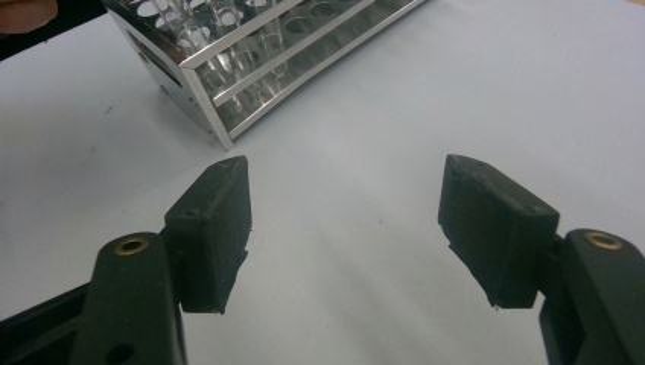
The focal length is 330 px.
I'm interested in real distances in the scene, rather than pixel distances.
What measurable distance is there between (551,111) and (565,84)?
0.03m

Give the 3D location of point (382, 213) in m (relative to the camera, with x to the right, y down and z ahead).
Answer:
(0.034, 0.018, 0.189)

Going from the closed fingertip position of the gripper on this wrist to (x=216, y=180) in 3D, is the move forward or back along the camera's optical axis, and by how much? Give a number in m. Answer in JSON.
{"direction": "back", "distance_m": 0.026}

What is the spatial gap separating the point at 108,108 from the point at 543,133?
317 mm

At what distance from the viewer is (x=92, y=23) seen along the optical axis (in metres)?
0.34

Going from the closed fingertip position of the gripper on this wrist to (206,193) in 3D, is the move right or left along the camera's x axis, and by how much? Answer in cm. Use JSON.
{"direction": "left", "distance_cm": 3.7}

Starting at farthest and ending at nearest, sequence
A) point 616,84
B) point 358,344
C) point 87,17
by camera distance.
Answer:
point 87,17
point 616,84
point 358,344

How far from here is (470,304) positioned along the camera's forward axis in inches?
6.19

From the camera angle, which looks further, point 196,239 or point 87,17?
point 87,17

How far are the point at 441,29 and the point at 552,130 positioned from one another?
4.87 inches

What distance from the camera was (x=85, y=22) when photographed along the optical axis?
1.200ft

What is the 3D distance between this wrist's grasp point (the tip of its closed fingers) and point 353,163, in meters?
0.10

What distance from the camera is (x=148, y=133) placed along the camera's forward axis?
0.24m

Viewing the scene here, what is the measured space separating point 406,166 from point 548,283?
137 millimetres

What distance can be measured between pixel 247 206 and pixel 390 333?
3.96 inches

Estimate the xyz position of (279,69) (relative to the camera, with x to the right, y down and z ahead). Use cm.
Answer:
(-2.9, -7.7, 22.5)

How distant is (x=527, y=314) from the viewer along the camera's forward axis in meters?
0.15

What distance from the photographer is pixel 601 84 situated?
0.22 metres

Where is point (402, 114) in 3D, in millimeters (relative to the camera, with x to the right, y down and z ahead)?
(55, -46, 227)

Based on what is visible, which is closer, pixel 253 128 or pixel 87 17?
pixel 253 128

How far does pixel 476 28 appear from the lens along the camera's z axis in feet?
0.88

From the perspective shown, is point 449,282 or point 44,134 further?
point 44,134

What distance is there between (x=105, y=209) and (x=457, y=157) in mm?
214

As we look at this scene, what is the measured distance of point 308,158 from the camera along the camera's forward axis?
8.52 inches

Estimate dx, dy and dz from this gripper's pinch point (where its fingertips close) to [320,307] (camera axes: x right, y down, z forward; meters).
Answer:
(-0.010, 0.056, 0.053)

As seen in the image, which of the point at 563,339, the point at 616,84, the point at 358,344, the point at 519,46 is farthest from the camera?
the point at 519,46

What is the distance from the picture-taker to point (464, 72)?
0.24m
